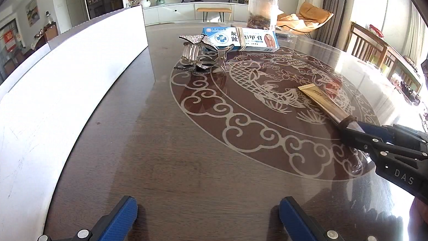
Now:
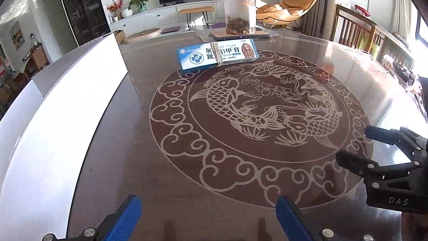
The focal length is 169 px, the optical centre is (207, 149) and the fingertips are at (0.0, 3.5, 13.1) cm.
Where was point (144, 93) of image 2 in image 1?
[165, 62]
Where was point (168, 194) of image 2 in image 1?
[186, 149]
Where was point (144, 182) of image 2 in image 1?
[159, 136]
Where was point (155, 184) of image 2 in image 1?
[172, 139]
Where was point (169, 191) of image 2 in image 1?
[188, 147]
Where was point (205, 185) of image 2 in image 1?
[228, 144]
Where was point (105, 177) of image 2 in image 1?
[114, 130]
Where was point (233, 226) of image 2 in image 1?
[258, 188]
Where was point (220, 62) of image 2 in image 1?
[243, 46]
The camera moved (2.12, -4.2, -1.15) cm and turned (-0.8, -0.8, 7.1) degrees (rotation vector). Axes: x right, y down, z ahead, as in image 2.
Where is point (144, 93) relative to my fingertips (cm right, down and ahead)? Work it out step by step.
Same point in image 1: (165, 62)
Lens distortion: too large to triangulate
Depth ~ 25.2 cm
Right of the camera ~ -10.2 cm
Down from the camera ~ -9.2 cm
From the fingertips = (right, down, depth) - fingertips = (-10.2, -9.2, 25.2) - (0.0, 3.5, 13.1) = (-10.2, -12.7, 12.1) cm
Would closing now pinch that exact spot? no
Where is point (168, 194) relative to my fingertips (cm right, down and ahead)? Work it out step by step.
Same point in image 1: (186, 149)
Lens distortion: small
Corrected for the turn = (186, 149) rotated by (0.8, 0.8, -7.1) degrees = (188, 149)
Parallax in y = 149 - 194 = -45 px
Pixels from centre = 149 - 149 = 0 px
Depth = (focal length * move down - pixels from centre * move ahead) / parallax = (169 * (-4.2) - 0 * (-1.15)) / (-45) = (-709.8 - 0) / (-45) = -709.8 / (-45) = 15.8 cm
Right of the camera ~ -3.8 cm
Down from the camera ~ 4.4 cm
From the fingertips = (right, down, depth) - fingertips = (-3.8, 4.4, 15.8) - (0.0, 3.5, 13.1) = (-3.8, 0.9, 2.7) cm
Would closing now pinch that exact spot? no
